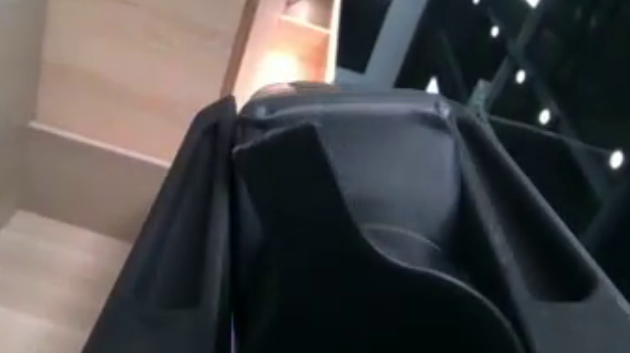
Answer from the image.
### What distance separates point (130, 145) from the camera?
About 82.5 centimetres

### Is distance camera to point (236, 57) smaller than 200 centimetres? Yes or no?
Yes

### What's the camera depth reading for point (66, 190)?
About 84.2 centimetres

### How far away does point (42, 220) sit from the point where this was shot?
About 85.4 centimetres

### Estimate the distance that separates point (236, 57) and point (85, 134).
About 23.9 centimetres

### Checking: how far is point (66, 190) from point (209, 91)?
About 25.5 centimetres

